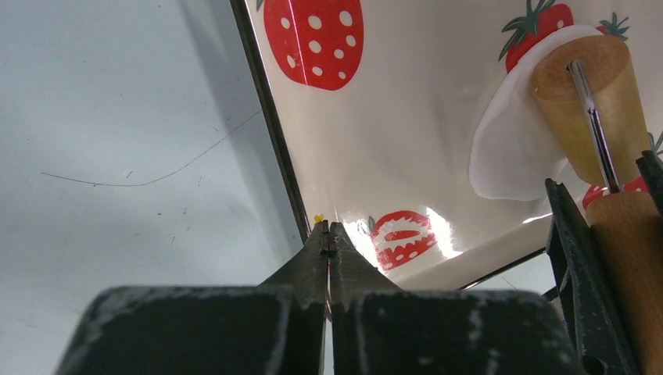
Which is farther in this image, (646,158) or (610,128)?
(610,128)

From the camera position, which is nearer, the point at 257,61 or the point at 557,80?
the point at 257,61

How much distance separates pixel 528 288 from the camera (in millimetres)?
320

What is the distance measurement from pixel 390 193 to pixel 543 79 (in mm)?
98

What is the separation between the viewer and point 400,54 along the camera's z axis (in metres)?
0.158

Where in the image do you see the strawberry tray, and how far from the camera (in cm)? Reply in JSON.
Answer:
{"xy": [406, 117], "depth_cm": 17.6}

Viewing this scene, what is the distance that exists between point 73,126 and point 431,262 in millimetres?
219

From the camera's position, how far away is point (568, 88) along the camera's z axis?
0.524ft

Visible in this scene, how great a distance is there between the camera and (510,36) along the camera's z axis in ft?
0.568

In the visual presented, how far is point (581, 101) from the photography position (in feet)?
0.498

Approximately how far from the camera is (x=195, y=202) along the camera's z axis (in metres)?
0.160

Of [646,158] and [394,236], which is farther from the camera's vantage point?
[394,236]

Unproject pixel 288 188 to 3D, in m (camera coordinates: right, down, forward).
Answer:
(-0.023, 0.000, 0.172)

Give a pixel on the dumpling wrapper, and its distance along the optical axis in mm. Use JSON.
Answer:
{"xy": [508, 148], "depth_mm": 206}

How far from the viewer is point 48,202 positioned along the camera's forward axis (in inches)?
5.40

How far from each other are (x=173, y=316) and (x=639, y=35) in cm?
29.0

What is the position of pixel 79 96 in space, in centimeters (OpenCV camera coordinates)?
(-9.5, -3.4, 12.4)

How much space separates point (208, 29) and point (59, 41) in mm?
49

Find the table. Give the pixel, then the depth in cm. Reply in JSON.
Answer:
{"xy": [117, 117], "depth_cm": 13.1}

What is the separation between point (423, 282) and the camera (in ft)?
0.806
